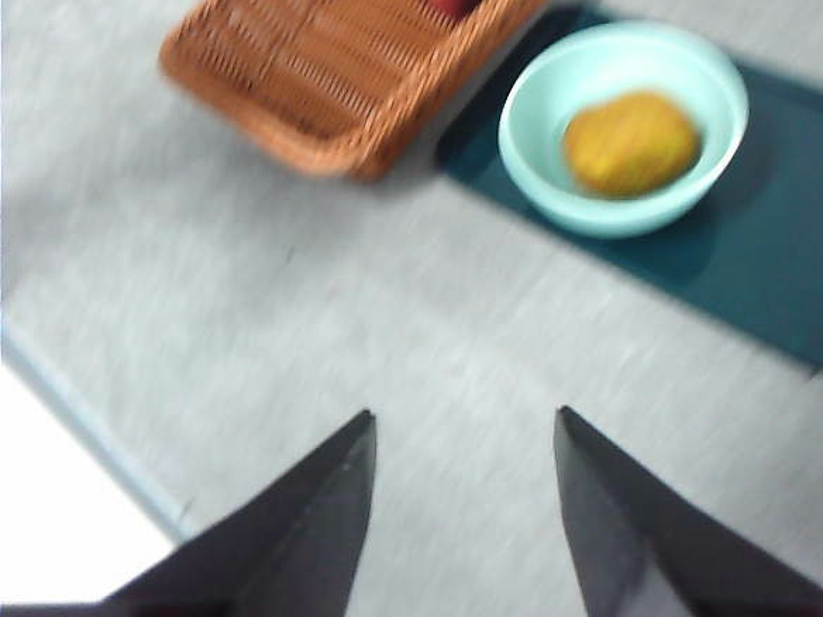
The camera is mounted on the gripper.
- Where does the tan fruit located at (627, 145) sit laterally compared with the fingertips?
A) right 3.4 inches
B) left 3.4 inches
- A)
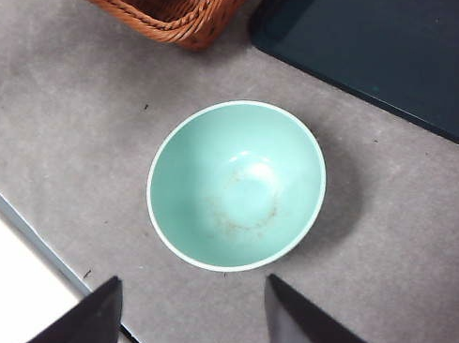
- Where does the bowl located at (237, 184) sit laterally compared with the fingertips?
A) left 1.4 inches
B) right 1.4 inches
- B)
